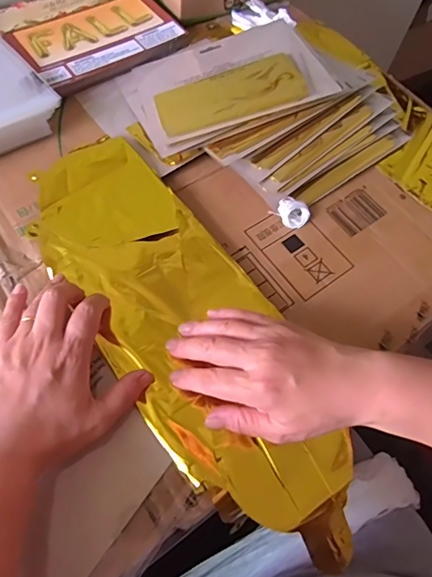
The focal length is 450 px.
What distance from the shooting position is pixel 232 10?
0.596 metres

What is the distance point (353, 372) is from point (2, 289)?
0.981 feet

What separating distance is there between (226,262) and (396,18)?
4.399 ft

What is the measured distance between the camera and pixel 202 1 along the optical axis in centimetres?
57.3

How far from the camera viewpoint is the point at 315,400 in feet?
1.056

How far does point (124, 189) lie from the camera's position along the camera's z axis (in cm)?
44.6

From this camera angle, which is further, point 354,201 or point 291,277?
point 354,201

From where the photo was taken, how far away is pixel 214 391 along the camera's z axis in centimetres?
33.6

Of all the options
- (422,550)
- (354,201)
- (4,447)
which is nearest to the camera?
(4,447)

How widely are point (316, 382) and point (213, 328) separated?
89mm

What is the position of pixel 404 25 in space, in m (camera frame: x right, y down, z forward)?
(0.579, -0.809, 1.360)

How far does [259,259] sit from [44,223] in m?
0.208

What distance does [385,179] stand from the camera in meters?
0.497

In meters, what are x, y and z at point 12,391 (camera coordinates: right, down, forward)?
(-0.139, 0.070, 0.312)

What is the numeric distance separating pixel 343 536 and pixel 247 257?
237 millimetres

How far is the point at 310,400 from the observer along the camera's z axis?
32.1 cm

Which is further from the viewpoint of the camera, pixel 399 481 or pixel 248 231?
pixel 399 481

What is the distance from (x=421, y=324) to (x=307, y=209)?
15.2 cm

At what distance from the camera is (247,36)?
1.766ft

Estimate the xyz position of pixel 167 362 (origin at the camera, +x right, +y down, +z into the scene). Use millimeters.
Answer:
(-41, 60, 380)

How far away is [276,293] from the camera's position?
421mm

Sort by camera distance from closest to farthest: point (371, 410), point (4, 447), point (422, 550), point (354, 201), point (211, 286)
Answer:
1. point (4, 447)
2. point (371, 410)
3. point (211, 286)
4. point (354, 201)
5. point (422, 550)

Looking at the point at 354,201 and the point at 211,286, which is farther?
the point at 354,201
